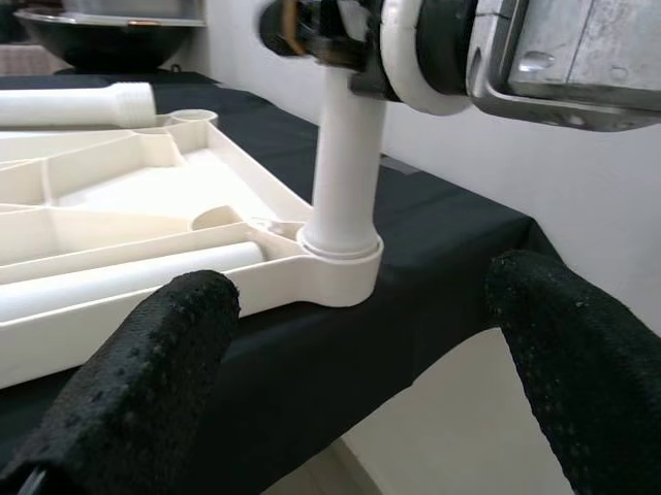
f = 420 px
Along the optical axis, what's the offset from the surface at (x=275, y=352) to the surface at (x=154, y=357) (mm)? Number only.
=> -158
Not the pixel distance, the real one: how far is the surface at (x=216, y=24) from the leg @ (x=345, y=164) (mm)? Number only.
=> 857
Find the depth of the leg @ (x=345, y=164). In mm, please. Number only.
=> 220
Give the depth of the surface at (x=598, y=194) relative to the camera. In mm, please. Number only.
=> 334
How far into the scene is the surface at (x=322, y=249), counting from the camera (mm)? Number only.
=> 237
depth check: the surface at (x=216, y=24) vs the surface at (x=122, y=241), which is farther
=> surface at (x=216, y=24)
